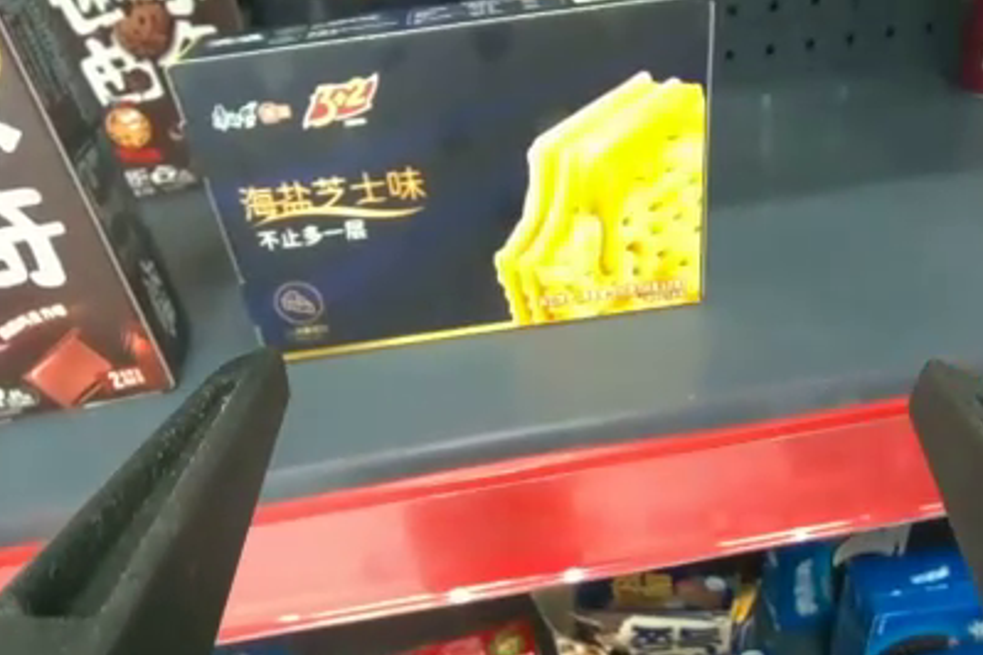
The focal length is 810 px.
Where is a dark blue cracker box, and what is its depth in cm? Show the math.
Location: (461, 185)
Opposite edges: (214, 202), (708, 137)
Size in the image = √((708 − 214)² + (202 − 137)²) = 498 px
Real size ≈ 16.1 cm
Distance from the camera = focal length × real size ÷ size in the image = 810 × 16.1 ÷ 498 = 26.2 cm
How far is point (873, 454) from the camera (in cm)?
25.7
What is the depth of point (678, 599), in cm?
51.4
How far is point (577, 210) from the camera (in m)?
0.27
